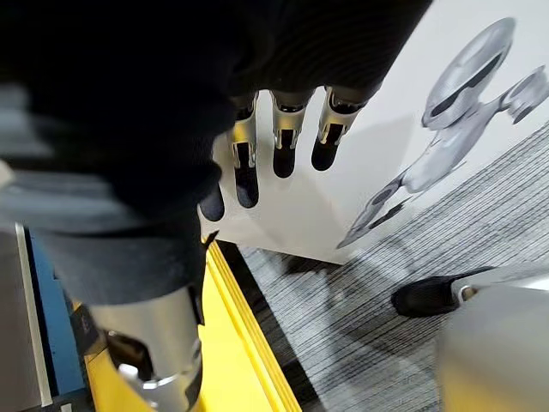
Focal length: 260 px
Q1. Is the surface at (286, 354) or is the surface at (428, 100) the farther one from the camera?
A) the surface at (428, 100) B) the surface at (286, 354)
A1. B

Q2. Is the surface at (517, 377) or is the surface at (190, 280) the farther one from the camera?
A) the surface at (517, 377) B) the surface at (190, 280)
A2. A

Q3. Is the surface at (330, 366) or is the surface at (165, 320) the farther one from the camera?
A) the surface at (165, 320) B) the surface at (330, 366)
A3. B

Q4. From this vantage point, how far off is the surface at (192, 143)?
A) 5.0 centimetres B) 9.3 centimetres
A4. A

